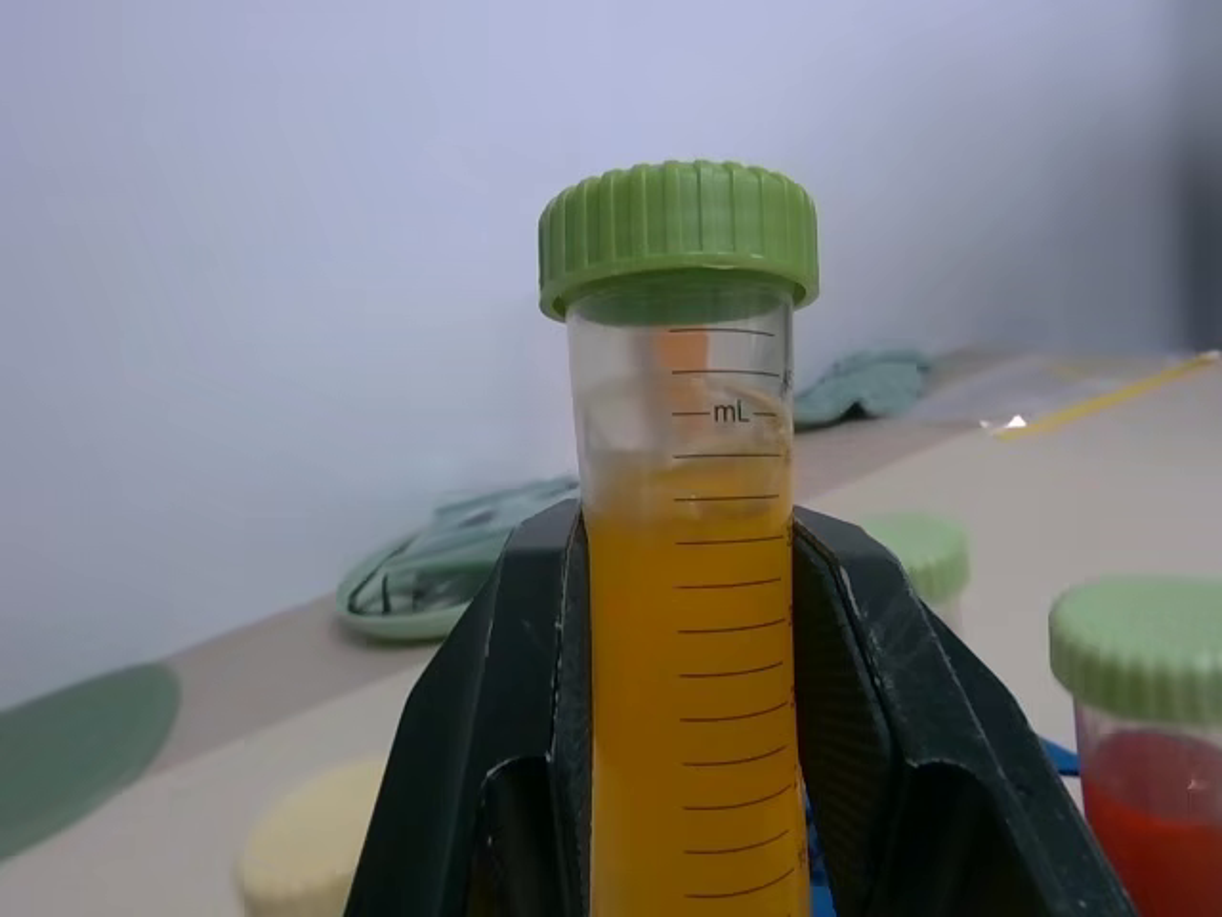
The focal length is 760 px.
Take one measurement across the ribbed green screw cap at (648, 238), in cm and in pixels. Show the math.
Physical span ~ 3.1 cm
Opposite edges: (539, 244), (816, 229)
Span in pixels = sqrt((816 - 539)**2 + (244 - 229)**2) = 277 px
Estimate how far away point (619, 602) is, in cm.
8.5
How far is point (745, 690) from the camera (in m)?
0.083
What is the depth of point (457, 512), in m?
0.589
